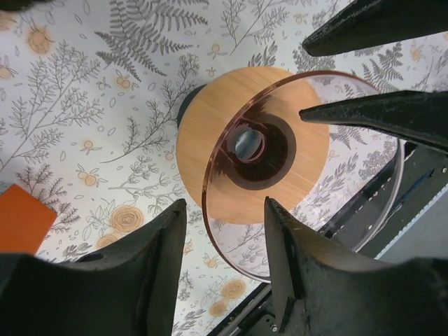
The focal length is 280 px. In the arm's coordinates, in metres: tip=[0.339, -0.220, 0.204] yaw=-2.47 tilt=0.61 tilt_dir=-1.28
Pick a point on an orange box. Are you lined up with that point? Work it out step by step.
Orange box: at (26, 220)
Going straight down, the gripper lands at: (206, 175)
Gap right in the picture ≈ -0.162 m
Gap up in the picture ≈ -0.065 m
Picture right, in the arm's axes = (cos(yaw), sin(yaw)) = (cos(-2.47), sin(-2.47)) = (-0.783, -0.622)
Picture up, in the arm's axes = (-sin(yaw), cos(yaw)) = (0.622, -0.783)
Move = gap right * picture right + gap up * picture up = -0.162 * (-0.783, -0.622) + (-0.065) * (0.622, -0.783) = (0.086, 0.152) m
Goal = tip + move = (0.339, -0.220) + (0.086, 0.152) = (0.425, -0.068) m
Length of the move = sqrt(0.086^2 + 0.152^2) = 0.175 m
Lined up (within 0.02 m)? 0.175 >= 0.02, so no
